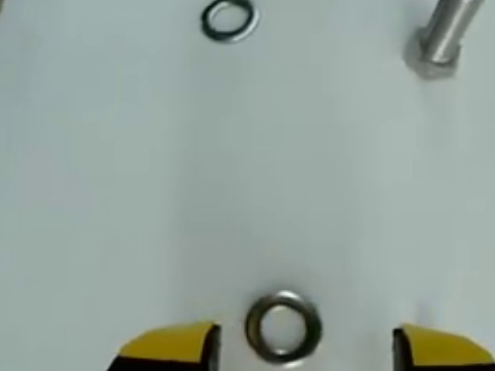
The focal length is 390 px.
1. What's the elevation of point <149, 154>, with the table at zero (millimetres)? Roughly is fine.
0 millimetres.
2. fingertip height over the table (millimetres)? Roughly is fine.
45 millimetres.
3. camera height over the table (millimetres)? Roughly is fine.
183 millimetres.
